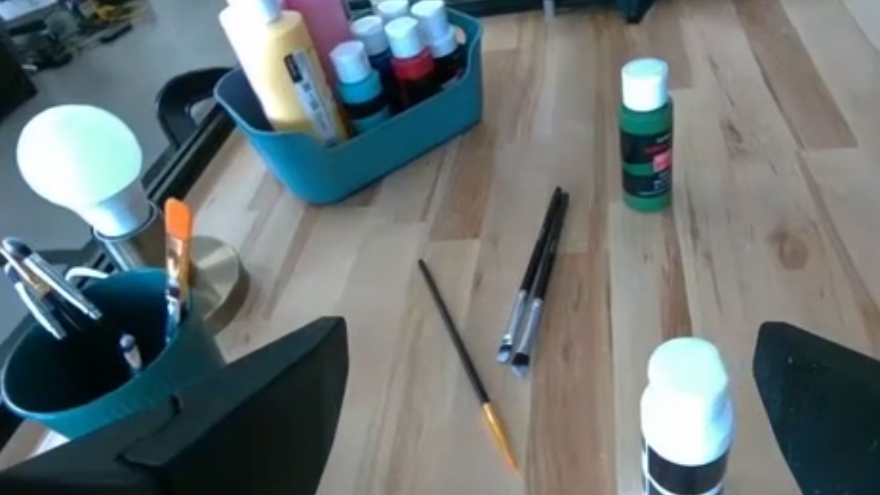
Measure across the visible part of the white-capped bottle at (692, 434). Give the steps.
Actual size: about 3.2 cm
Endpoints: (642, 434), (732, 434)
Size in pixels = 732 - 642 = 90 px
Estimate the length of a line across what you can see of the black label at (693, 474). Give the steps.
Actual size: about 2.8 cm
Endpoints: (648, 471), (722, 476)
Size in pixels = sqrt((722 - 648)^2 + (476 - 471)^2) = 74 px
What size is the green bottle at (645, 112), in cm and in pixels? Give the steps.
Actual size: about 10.0 cm
Endpoints: (645, 59), (645, 210)
Size in pixels = 210 - 59 = 151 px
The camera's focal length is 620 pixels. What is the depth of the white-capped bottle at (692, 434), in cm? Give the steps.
Depth = focal length * actual size / size in pixels = 620 * 3.2 / 90 = 22.0 cm
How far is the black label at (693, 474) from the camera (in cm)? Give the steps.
Depth = focal length * actual size / size in pixels = 620 * 2.8 / 74 = 23.5 cm
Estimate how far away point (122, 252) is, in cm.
37.0
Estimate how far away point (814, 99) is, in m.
0.482
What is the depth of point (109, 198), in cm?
34.4
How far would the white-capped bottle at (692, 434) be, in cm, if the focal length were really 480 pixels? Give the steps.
Depth = focal length * actual size / size in pixels = 480 * 3.2 / 90 = 17.1 cm
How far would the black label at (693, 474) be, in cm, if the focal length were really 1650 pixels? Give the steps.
Depth = focal length * actual size / size in pixels = 1650 * 2.8 / 74 = 62.4 cm
